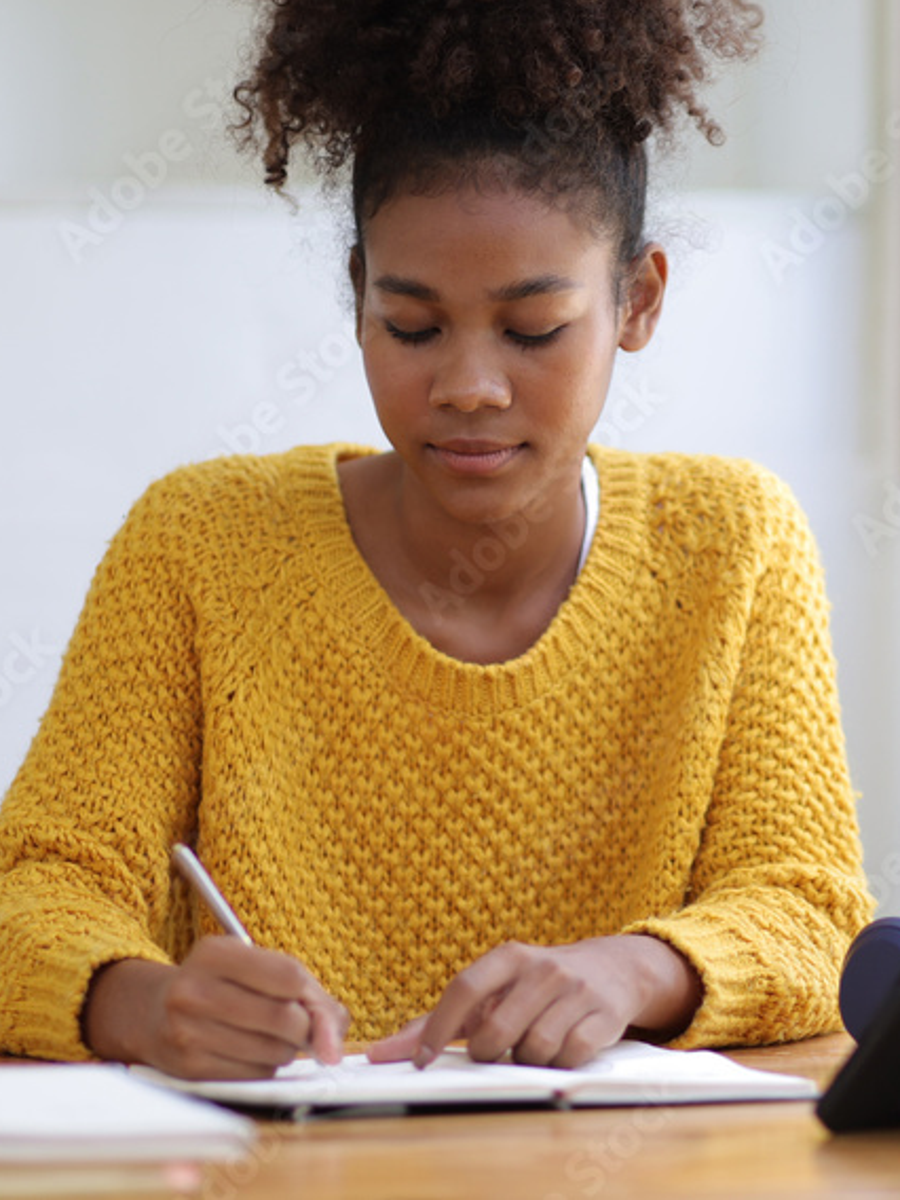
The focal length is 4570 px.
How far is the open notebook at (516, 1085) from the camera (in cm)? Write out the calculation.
Opposite edges: (168, 1089), (756, 1068)
Physical size ≈ 32.2 cm
Size in pixels = √((756 − 168)² + (1089 − 1068)²) = 588 px
Depth = focal length × physical size ÷ size in pixels = 4570 × 32.2 ÷ 588 = 250.3 cm
